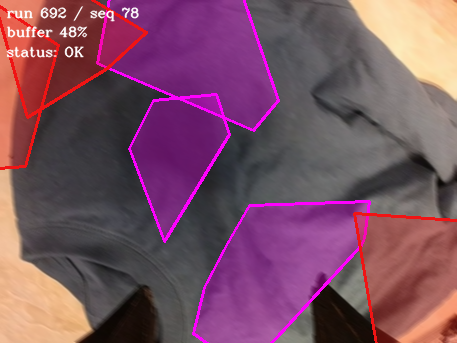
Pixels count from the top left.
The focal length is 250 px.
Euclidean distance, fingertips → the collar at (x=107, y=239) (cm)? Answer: ~8.6 centimetres
